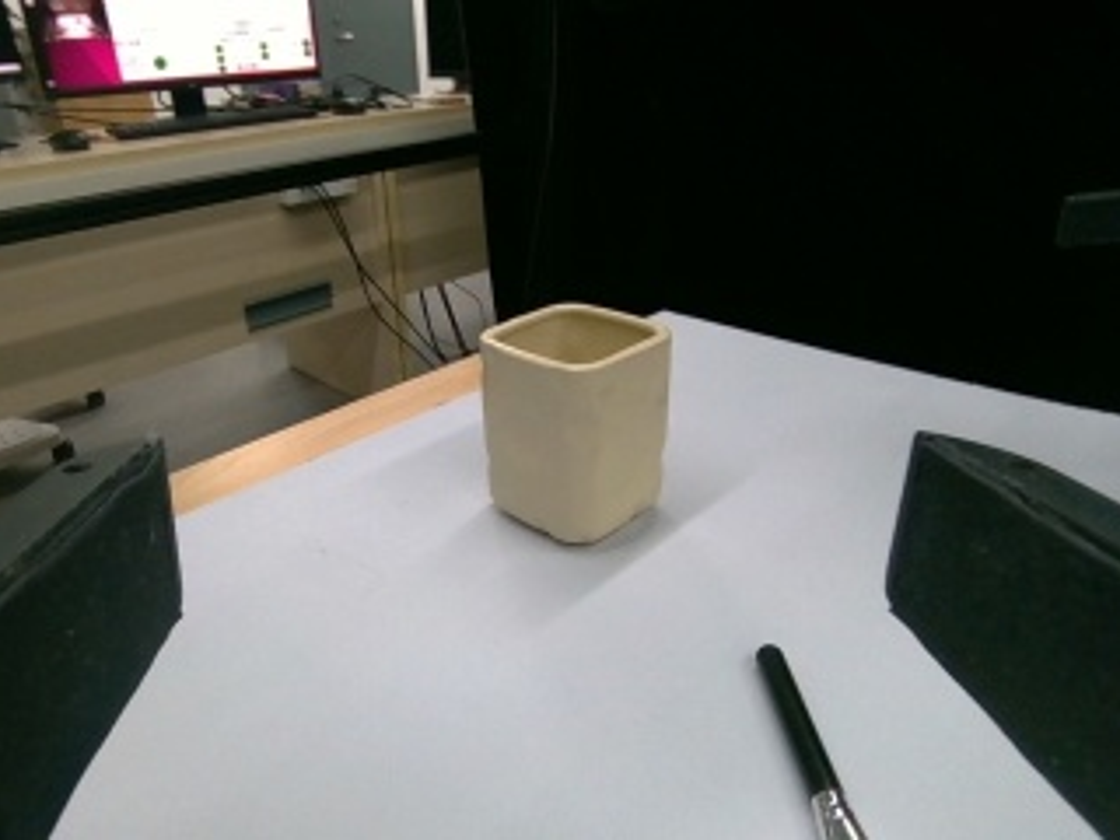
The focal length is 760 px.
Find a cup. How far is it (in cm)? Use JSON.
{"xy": [579, 421], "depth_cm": 37.1}
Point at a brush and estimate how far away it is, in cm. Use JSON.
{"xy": [803, 736], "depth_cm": 28.2}
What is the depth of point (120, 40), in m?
1.606
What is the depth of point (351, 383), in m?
2.049
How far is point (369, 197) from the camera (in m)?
1.670
